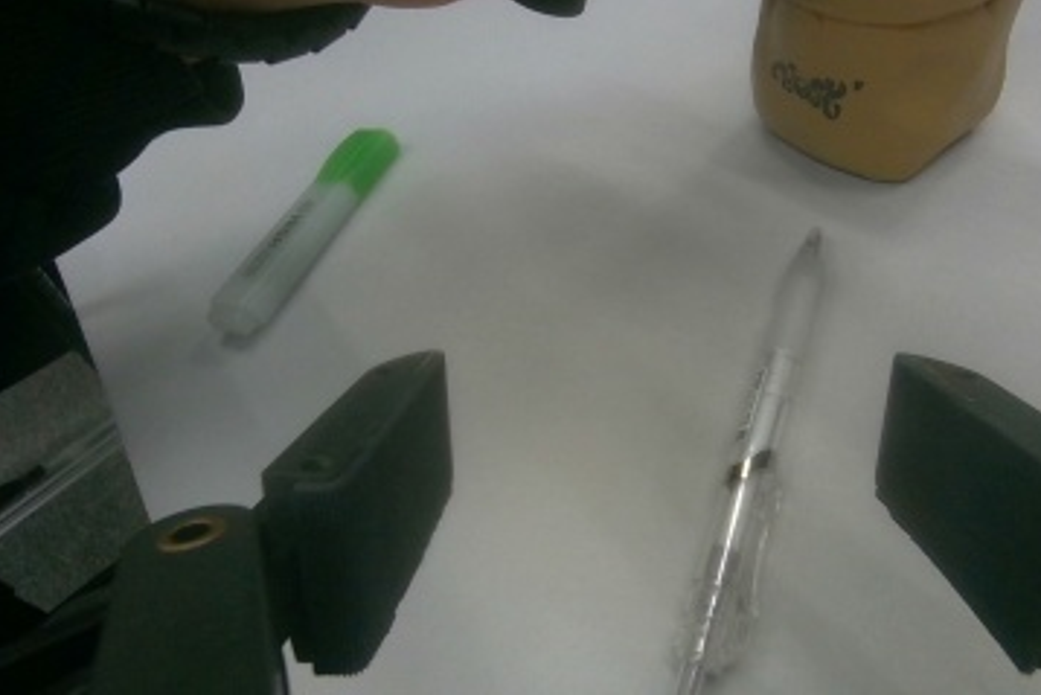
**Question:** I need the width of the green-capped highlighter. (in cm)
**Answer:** 2.3 centimetres

